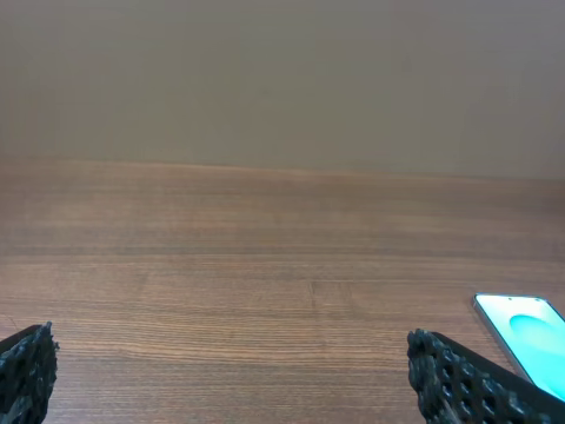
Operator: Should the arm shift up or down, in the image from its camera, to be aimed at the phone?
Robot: Down.
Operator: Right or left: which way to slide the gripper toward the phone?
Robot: Right.
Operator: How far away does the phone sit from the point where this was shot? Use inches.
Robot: 12.4 inches.
